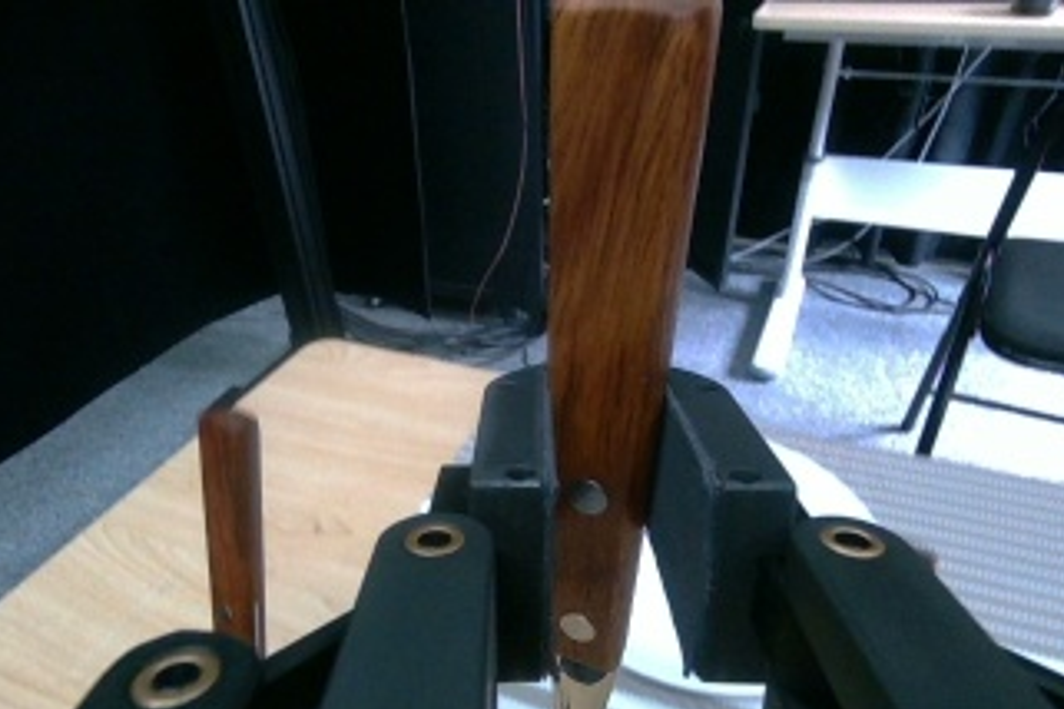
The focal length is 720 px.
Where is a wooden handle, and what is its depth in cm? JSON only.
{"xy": [230, 442], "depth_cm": 19.1}
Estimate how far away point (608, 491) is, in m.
0.094
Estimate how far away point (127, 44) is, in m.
1.192
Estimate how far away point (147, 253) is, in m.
1.329
